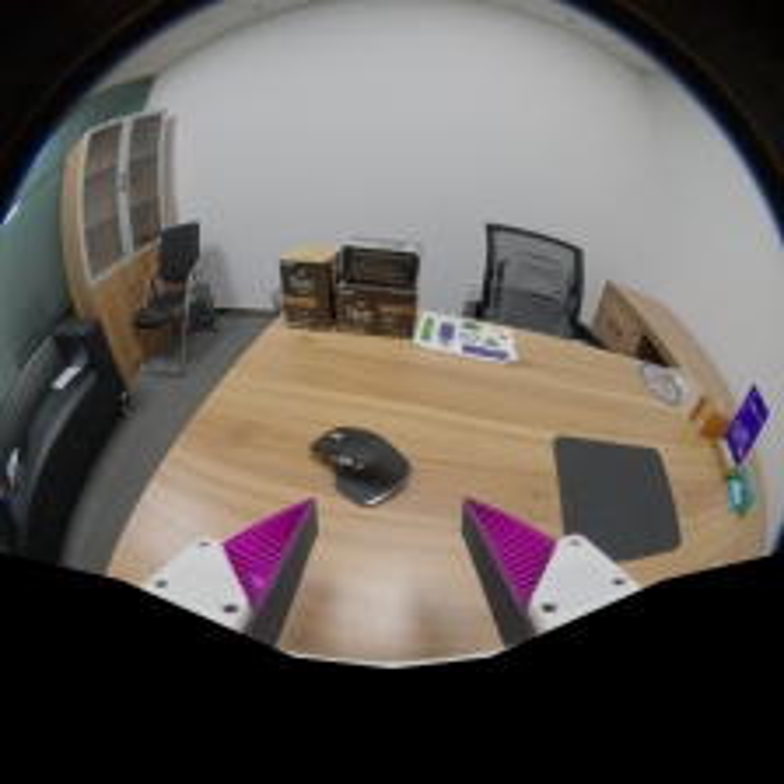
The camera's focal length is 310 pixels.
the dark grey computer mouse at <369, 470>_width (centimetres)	10
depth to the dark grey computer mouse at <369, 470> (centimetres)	35
